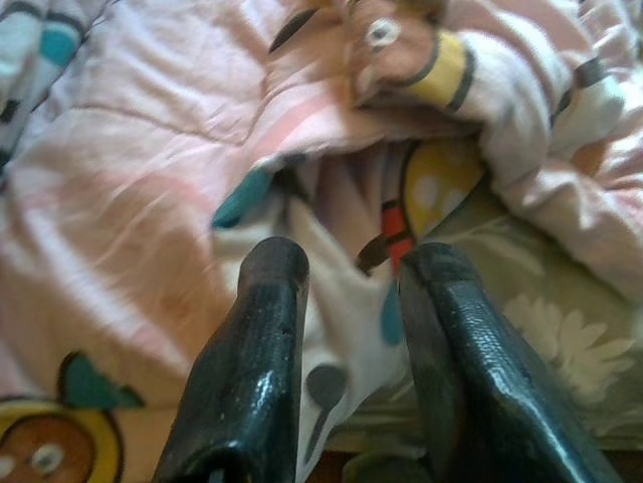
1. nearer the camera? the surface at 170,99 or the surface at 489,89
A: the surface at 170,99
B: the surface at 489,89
B: the surface at 489,89
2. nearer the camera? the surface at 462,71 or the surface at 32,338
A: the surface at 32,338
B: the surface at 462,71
B: the surface at 462,71
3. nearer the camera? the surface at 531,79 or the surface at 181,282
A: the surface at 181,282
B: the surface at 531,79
B: the surface at 531,79
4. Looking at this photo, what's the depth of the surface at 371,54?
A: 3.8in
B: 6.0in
B: 6.0in
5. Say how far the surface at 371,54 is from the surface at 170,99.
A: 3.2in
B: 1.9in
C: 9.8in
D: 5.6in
D: 5.6in
